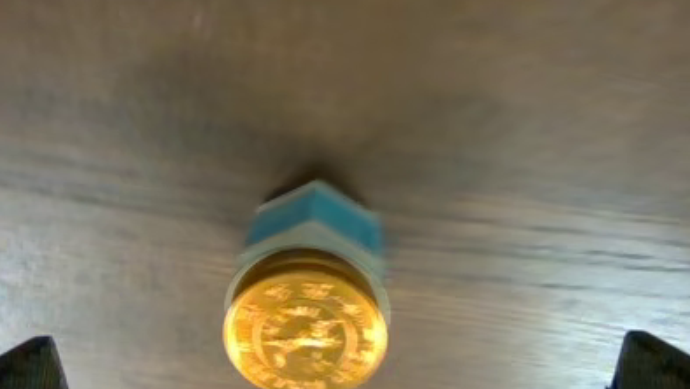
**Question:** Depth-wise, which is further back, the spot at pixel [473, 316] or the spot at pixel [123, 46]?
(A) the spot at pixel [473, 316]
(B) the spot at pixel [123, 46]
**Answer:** A

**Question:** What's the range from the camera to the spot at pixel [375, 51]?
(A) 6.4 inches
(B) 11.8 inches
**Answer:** A

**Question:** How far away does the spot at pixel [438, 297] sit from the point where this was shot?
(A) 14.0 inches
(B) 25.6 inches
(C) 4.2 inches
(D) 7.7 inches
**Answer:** D

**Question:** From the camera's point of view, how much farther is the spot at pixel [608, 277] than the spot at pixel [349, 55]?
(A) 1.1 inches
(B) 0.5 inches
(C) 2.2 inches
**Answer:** A

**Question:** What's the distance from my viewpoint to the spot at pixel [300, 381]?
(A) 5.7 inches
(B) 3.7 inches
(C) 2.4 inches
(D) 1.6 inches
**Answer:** A

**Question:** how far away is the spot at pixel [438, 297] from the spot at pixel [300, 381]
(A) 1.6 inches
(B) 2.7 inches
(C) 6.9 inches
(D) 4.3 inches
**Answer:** B

